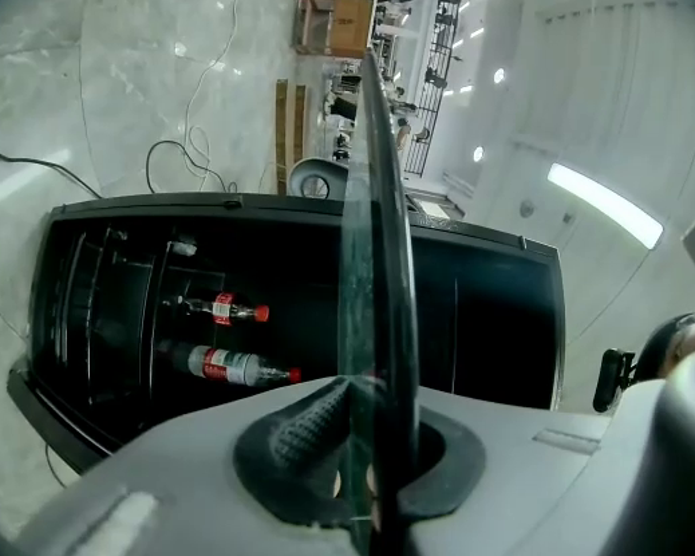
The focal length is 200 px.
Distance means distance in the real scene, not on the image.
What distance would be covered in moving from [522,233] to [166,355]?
302.7 centimetres

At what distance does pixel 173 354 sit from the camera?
0.305m

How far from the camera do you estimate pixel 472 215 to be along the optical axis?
8.784 feet

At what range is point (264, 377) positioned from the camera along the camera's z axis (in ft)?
1.090

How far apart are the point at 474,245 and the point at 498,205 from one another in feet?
10.082

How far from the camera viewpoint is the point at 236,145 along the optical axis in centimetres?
99.0

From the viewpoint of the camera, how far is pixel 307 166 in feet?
3.015

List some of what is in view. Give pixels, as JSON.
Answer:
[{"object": "fridge", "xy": [505, 330]}]

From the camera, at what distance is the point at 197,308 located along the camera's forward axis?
0.303 meters

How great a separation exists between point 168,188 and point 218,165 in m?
0.394

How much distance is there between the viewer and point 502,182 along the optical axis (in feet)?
7.286

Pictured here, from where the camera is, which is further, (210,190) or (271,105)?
(271,105)

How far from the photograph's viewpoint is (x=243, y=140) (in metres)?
1.045

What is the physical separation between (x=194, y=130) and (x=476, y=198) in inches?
125.76

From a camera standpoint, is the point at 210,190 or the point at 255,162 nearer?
the point at 210,190

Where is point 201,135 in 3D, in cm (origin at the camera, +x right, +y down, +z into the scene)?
(-65.6, -64.3, 67.6)

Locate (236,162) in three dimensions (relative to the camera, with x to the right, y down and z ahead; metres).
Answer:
(-0.677, -0.706, 1.041)
